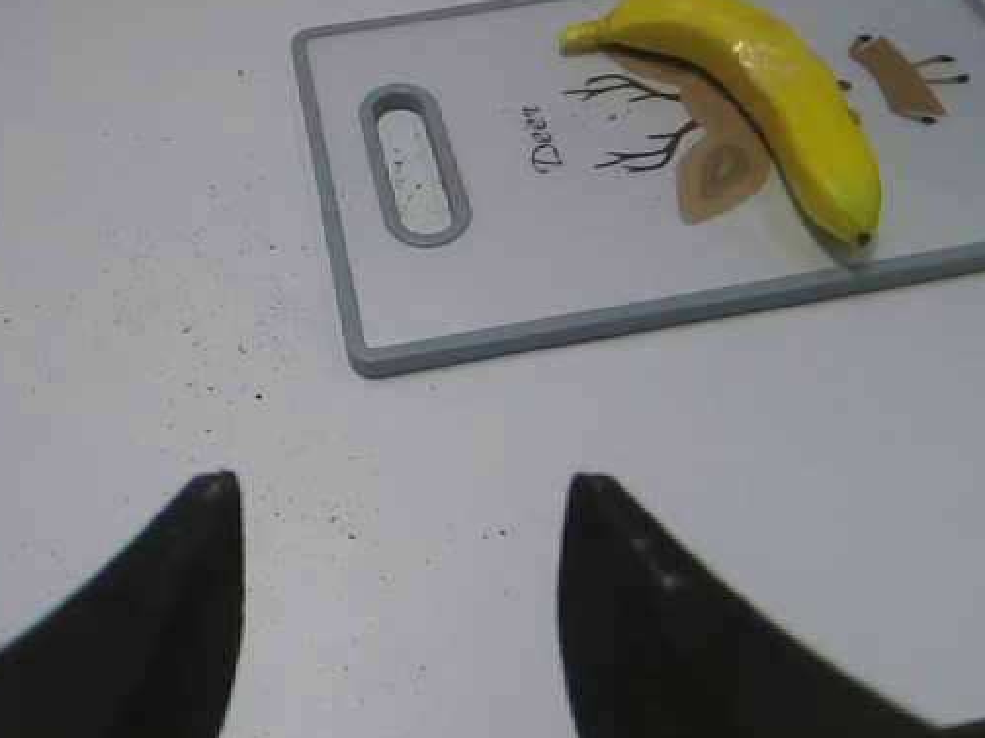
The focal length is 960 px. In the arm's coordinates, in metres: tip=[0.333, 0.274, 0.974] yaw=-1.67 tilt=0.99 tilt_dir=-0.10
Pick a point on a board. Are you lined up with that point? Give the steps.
Board: pixel (428, 291)
Going straight down, the gripper lands: below the image
Offset right in the image ~ 0.017 m
Offset up in the image ~ 0.204 m
Image right, in the arm's axes = (cos(yaw), sin(yaw)) = (cos(-1.67), sin(-1.67)) = (-0.099, -0.995)
Image up, in the arm's axes = (-sin(yaw), cos(yaw)) = (0.995, -0.099)
Move = offset right * image right + offset up * image up = 0.017 * (-0.099, -0.995) + 0.204 * (0.995, -0.099) = (0.201, -0.037) m
Goal = tip + move = (0.333, 0.274) + (0.201, -0.037) = (0.534, 0.237) m
Length of the move = sqrt(0.201**2 + (-0.037)**2) = 0.204 m
Lined up (within 0.02 m)? 0.204 >= 0.02, so no
